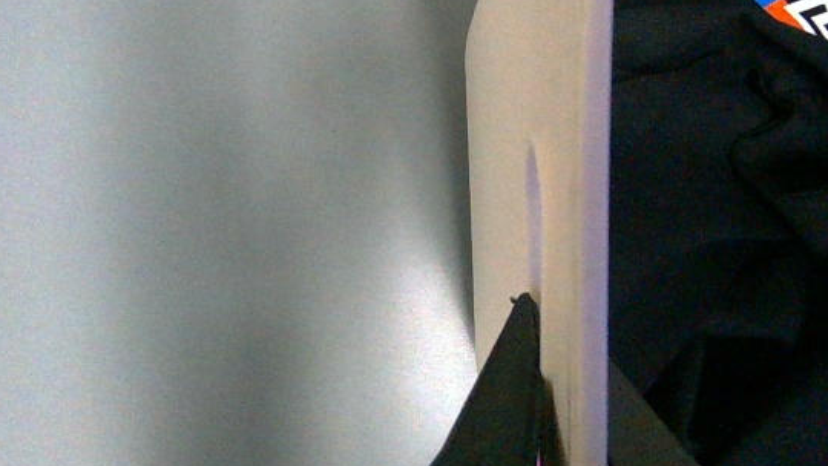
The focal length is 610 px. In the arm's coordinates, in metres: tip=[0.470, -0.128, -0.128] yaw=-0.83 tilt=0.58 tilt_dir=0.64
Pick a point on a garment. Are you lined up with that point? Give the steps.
Garment: pixel (779, 207)
Where the gripper would land: (462, 260)
Error right in the picture: about 0.122 m
Error up in the picture: about 0.025 m
Picture right, in the arm's axes = (cos(yaw), sin(yaw)) = (cos(-0.83), sin(-0.83)) = (0.675, -0.738)
Picture up, in the arm's axes = (-sin(yaw), cos(yaw)) = (0.738, 0.675)
Move = error right * picture right + error up * picture up = 0.122 * (0.675, -0.738) + 0.025 * (0.738, 0.675) = (0.101, -0.073) m
Target = tip + move = (0.470, -0.128) + (0.101, -0.073) = (0.571, -0.201) m
Distance to move = sqrt(0.101^2 + (-0.073)^2) = 0.125 m
Lined up (within 0.02 m)? 0.125 >= 0.02, so no
